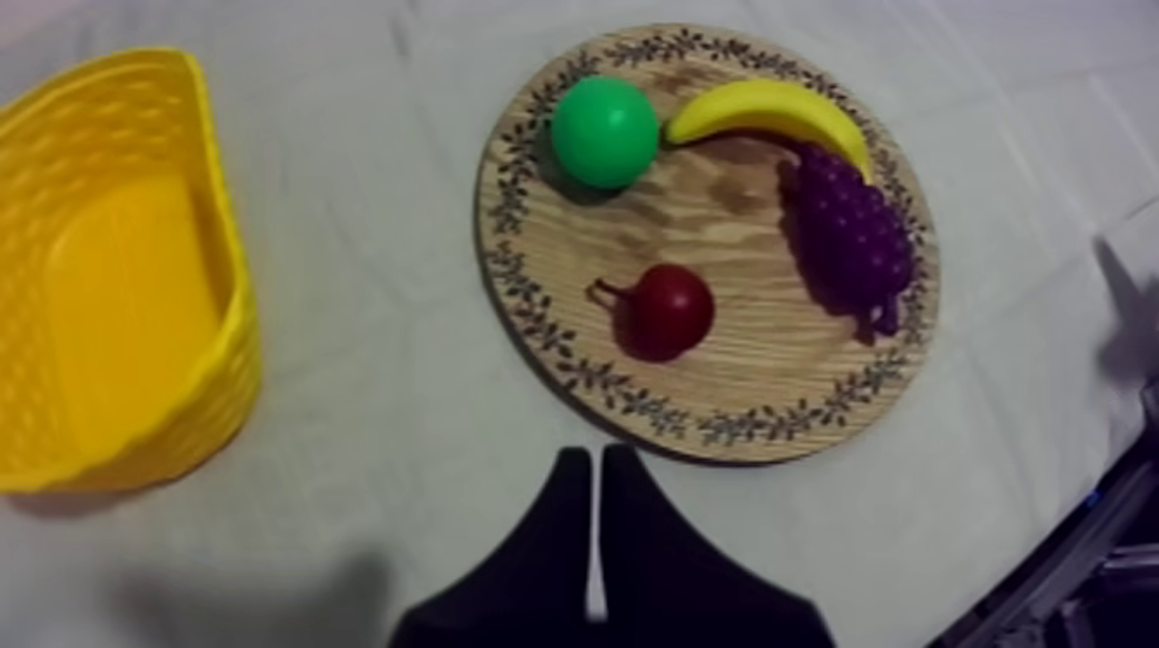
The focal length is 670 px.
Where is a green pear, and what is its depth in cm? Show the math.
Position in the image: (604, 131)
Endpoints: (605, 76), (605, 190)
Size in the image = 190 − 76 = 114 px
Physical size ≈ 6.9 cm
Distance from the camera = focal length × physical size ÷ size in the image = 670 × 6.9 ÷ 114 = 40.6 cm
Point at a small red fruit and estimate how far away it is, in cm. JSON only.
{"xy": [670, 311], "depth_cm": 35.6}
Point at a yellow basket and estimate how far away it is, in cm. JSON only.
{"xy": [119, 328], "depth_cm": 34.6}
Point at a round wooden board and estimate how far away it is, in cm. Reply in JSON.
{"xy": [742, 371], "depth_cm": 39.2}
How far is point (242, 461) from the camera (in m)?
0.338
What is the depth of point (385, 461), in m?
0.351
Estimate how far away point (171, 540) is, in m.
0.316
